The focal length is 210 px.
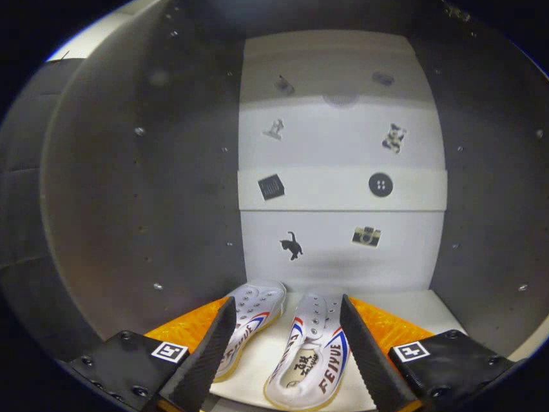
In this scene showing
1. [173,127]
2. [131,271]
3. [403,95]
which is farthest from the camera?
[403,95]

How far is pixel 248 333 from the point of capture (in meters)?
0.180

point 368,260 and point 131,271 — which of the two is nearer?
point 131,271

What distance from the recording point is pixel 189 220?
22.3 cm

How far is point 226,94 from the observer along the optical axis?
294mm

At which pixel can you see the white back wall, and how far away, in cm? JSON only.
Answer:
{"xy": [338, 152], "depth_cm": 29.9}

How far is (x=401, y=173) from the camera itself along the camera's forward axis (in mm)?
274

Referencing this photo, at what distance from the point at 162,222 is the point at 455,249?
372mm

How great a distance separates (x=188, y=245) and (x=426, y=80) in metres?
0.485

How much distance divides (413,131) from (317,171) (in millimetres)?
178

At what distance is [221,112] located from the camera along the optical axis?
0.939 feet

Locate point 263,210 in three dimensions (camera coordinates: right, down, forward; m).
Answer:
(-0.017, 0.008, 0.336)

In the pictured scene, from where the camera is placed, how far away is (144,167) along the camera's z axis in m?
0.159

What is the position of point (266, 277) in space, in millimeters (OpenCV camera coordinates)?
(-16, 141, 346)

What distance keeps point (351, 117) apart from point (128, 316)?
1.296 feet

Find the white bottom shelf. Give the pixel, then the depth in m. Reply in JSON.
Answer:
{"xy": [423, 305], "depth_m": 0.226}

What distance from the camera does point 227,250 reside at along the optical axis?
30.3 centimetres

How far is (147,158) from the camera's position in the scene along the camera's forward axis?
0.162 meters
